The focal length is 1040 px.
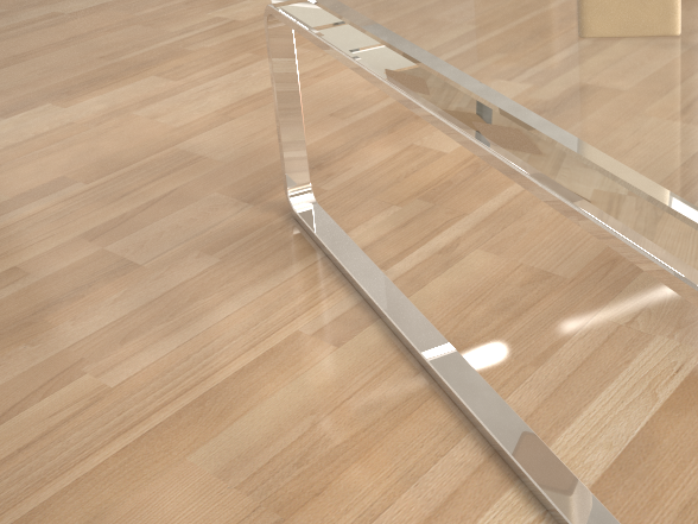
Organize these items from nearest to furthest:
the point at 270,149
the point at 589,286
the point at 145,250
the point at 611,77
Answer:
the point at 611,77 → the point at 589,286 → the point at 145,250 → the point at 270,149

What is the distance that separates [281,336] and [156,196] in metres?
0.32

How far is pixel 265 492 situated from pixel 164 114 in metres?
0.73

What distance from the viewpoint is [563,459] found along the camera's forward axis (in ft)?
2.33

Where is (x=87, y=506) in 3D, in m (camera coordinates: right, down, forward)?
(-0.17, 0.15, 0.72)

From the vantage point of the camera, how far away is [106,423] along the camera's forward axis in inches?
31.2

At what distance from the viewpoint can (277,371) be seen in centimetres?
83

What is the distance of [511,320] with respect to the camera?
0.85m

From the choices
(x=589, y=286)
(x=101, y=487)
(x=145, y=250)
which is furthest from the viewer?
(x=145, y=250)

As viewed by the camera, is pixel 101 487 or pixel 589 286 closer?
pixel 101 487

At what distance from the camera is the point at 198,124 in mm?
1297

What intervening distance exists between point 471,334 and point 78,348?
12.5 inches

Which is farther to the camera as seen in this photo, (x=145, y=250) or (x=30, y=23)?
(x=30, y=23)

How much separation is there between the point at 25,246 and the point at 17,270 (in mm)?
47

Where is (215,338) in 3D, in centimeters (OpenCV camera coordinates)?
(-11, 6, 87)

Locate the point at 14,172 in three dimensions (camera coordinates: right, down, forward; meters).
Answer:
(-0.38, -0.10, 1.22)

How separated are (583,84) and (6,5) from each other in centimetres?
160

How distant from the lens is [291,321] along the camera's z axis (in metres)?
0.88

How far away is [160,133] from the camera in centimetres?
128

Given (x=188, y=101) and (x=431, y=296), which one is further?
(x=188, y=101)

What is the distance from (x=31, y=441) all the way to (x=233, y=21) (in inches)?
41.2

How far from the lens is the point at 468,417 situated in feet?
2.47

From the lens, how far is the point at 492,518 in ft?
2.20
